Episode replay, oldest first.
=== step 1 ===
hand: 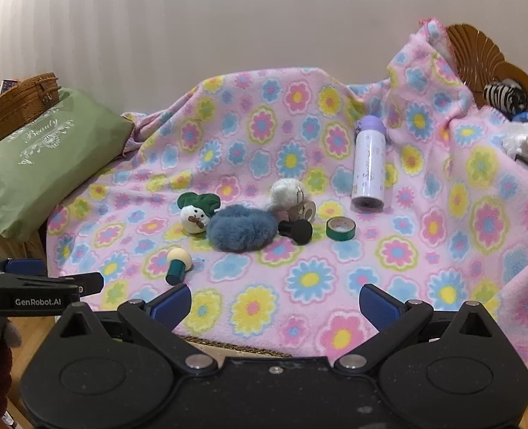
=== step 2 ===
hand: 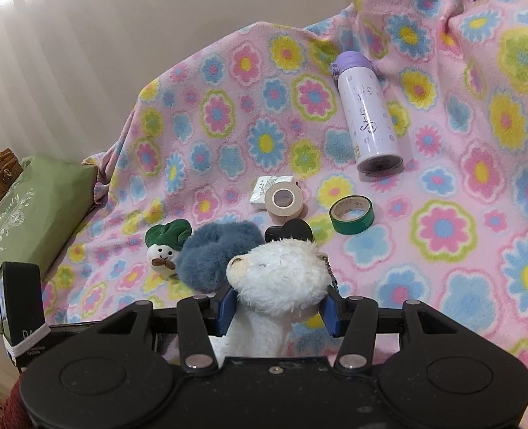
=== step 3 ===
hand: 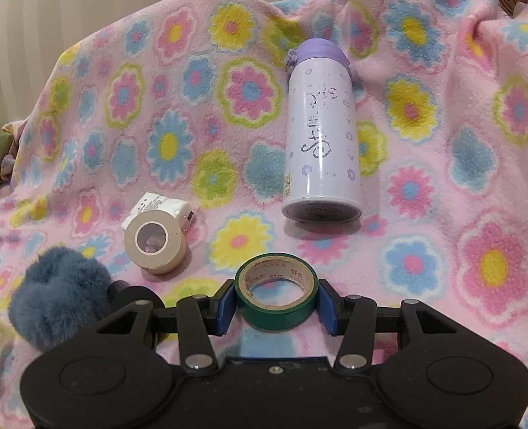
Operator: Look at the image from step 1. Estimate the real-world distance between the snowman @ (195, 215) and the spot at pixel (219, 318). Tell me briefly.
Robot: 19 cm
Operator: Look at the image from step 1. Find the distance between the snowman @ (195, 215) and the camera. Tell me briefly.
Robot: 43 cm, roughly.
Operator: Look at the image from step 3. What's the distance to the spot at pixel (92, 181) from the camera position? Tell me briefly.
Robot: 29 cm or so.
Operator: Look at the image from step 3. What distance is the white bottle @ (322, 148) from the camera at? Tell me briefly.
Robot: Somewhere near 18 cm.
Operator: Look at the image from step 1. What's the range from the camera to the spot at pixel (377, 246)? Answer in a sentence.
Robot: It's about 37 cm away.
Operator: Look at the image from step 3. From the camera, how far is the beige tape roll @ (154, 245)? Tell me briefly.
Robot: 19 cm.
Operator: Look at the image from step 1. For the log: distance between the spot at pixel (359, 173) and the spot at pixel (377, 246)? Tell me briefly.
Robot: Straight line: 15 cm.
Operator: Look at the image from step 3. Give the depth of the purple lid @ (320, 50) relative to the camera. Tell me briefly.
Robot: Close to 22 cm.
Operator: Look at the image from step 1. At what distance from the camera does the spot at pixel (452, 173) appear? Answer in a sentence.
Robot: I'd estimate 33 cm.
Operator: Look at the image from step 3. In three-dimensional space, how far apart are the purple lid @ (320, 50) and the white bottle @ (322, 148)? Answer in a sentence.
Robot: I'd say 12 cm.
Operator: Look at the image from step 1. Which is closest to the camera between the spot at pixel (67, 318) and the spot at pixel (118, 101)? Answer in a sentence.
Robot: The spot at pixel (67, 318) is closest.
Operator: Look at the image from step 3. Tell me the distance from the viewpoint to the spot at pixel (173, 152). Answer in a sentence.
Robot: It's 26 cm away.
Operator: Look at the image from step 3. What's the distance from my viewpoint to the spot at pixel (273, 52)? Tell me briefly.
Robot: Roughly 25 cm from the viewpoint.
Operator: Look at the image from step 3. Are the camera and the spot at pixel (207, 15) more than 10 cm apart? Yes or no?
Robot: yes
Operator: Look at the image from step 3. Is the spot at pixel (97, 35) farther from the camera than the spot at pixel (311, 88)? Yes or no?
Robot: yes
